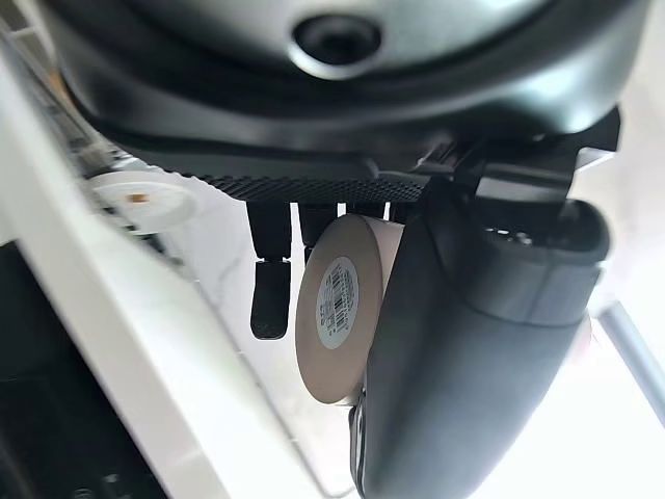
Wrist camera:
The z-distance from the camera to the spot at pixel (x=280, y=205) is 14.3 cm.
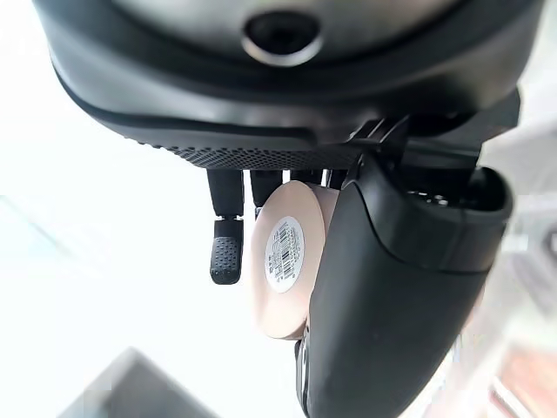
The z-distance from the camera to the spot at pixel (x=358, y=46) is 4.1 cm.
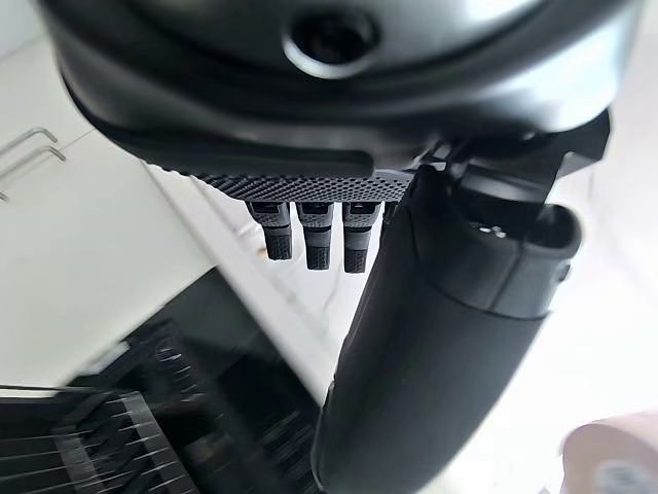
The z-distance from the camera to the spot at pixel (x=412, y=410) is 7.2 cm.
